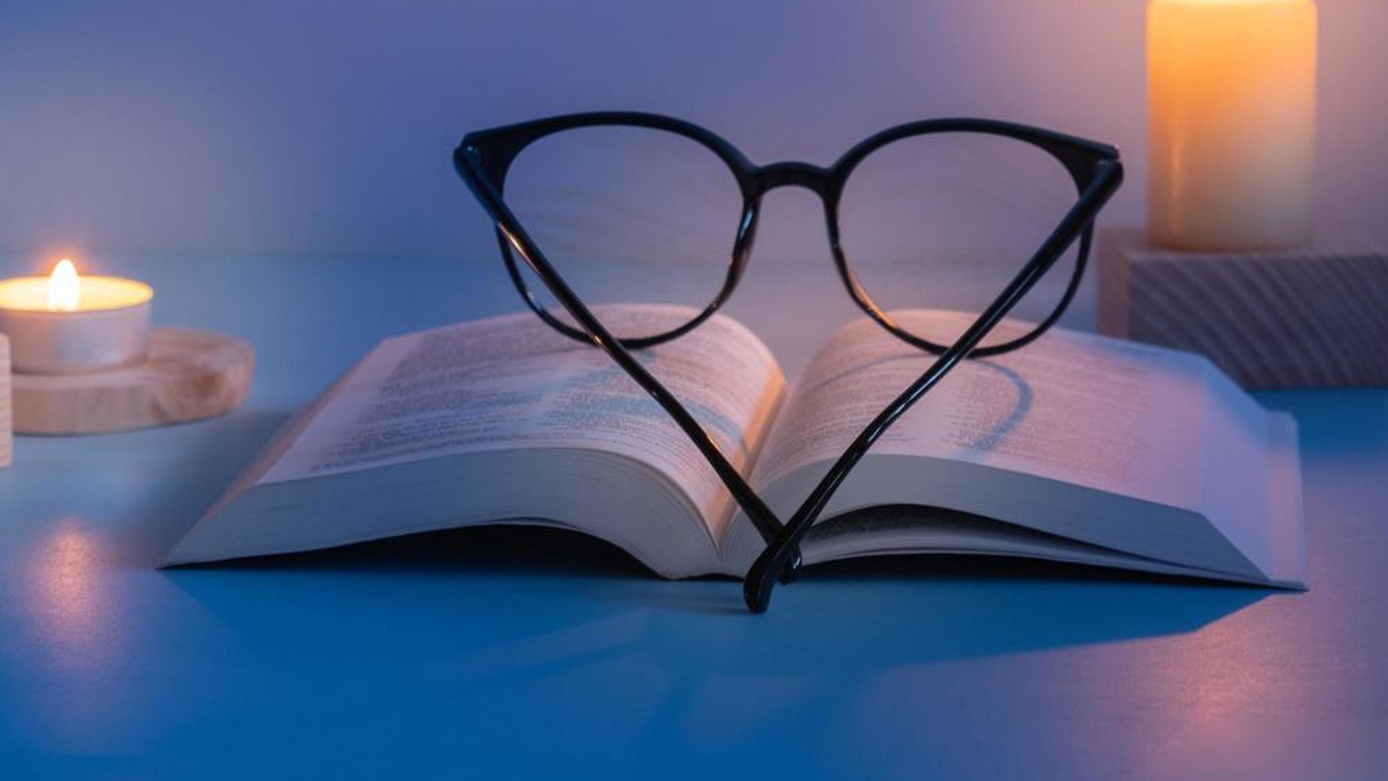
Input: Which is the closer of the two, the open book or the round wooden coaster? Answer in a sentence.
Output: That would be the open book.
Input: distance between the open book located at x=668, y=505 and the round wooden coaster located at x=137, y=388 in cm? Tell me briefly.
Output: About 15.3 cm.
